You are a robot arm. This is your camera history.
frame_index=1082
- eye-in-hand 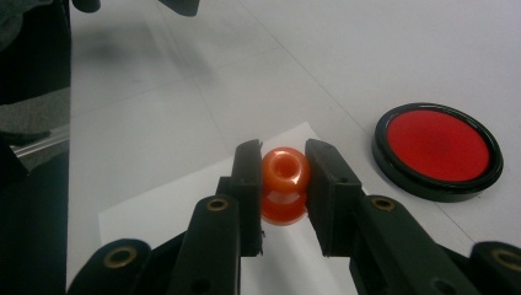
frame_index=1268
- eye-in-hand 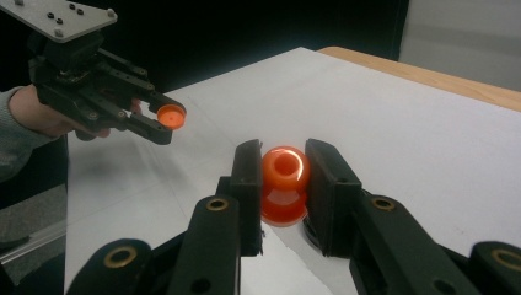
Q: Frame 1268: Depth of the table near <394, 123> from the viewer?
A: 33.6 cm.
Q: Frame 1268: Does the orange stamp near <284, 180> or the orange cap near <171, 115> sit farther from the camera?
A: The orange cap.
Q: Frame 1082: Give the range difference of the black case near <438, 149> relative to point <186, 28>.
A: -13.8 cm.
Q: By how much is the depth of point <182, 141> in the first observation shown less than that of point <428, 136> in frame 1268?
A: 11.0 cm.
